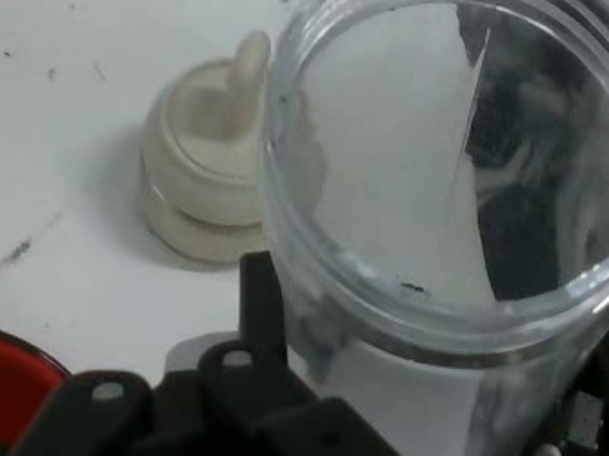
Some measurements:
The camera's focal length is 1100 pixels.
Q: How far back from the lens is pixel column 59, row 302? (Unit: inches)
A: 20.5 inches
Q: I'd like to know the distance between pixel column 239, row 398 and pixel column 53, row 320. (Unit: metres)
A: 0.396 metres
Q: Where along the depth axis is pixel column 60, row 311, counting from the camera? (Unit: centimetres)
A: 51.8 centimetres
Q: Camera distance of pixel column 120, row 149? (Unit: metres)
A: 0.564 metres
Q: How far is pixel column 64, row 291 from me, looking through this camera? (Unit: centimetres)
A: 52.3 centimetres
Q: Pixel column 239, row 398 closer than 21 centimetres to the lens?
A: yes
